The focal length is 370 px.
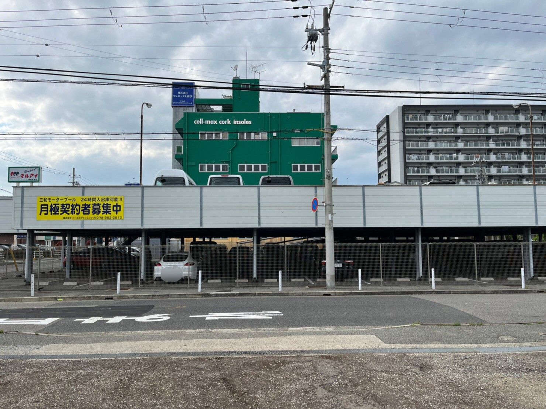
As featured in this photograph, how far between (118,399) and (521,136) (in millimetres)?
78190

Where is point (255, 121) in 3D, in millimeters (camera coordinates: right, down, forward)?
(-1862, -8672, 39154)

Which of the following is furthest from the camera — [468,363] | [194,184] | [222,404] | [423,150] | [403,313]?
[423,150]

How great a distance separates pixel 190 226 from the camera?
17.9m

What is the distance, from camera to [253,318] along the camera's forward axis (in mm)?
9516

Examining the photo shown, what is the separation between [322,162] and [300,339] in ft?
103

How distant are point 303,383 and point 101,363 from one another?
10.4ft

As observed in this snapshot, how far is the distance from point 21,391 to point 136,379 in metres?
1.37

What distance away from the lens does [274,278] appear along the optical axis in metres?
16.8

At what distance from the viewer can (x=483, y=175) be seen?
37765mm

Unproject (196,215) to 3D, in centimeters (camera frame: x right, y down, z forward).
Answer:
(-368, 51, 1803)

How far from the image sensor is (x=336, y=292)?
14.4 m

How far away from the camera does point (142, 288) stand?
16.0 m

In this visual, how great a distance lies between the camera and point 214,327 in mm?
8585

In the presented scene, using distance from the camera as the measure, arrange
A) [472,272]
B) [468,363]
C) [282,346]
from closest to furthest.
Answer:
[468,363] → [282,346] → [472,272]

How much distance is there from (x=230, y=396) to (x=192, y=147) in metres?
35.6

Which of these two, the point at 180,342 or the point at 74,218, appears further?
the point at 74,218

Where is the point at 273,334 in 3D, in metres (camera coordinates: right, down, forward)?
(0.01, 2.71, 7.80)

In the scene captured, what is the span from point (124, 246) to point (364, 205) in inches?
438

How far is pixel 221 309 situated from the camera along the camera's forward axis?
11.1m

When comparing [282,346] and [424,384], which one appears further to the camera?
[282,346]

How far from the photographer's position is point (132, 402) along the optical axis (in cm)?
441

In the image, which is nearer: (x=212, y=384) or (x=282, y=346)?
(x=212, y=384)
